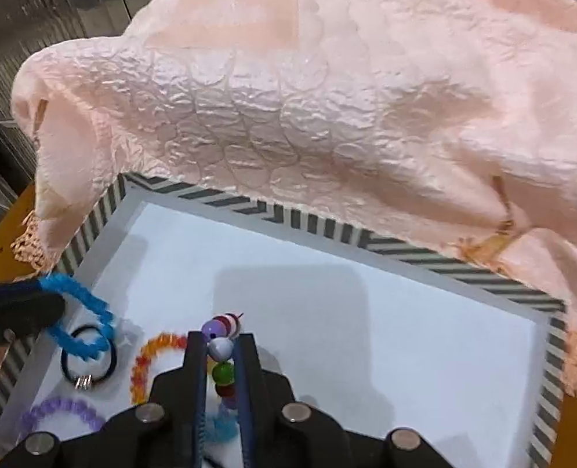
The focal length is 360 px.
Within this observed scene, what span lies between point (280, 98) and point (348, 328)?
140 millimetres

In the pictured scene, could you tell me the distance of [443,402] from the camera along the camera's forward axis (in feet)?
0.603

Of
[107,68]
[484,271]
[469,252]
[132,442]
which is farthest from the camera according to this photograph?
[469,252]

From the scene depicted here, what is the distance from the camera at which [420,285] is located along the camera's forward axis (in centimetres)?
22.4

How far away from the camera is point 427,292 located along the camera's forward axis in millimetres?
221

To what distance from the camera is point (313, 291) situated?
225 mm

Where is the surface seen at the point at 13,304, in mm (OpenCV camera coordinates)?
(-113, 29, 113)

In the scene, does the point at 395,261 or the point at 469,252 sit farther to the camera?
the point at 469,252

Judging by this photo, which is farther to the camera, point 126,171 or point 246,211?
point 126,171

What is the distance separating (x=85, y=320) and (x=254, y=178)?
6.37 inches

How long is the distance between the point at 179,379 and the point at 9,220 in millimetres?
324

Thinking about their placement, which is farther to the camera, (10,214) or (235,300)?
(10,214)

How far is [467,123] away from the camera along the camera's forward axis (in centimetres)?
21.1

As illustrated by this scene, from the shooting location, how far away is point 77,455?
5.6 centimetres

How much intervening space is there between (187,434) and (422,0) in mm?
322

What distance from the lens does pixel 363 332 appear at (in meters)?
0.209

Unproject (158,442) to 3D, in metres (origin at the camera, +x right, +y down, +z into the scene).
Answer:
(-0.027, 0.048, 0.066)

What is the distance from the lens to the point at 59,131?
220 millimetres

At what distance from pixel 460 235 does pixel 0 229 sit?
1.383ft

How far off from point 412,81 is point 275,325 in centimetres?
17.1

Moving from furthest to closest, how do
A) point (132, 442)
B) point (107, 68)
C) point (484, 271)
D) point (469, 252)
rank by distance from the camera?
1. point (469, 252)
2. point (107, 68)
3. point (484, 271)
4. point (132, 442)

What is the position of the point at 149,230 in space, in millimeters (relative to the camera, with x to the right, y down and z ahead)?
(-104, -3, 254)

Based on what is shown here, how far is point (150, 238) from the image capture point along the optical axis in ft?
0.821
